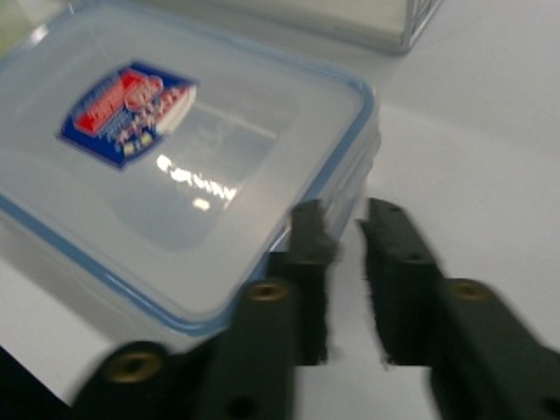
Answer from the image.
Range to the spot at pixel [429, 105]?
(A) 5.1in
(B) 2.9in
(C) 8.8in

C

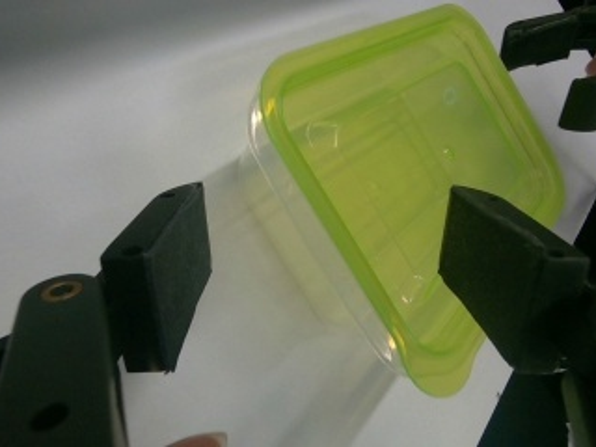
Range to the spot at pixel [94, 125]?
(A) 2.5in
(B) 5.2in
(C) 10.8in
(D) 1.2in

B

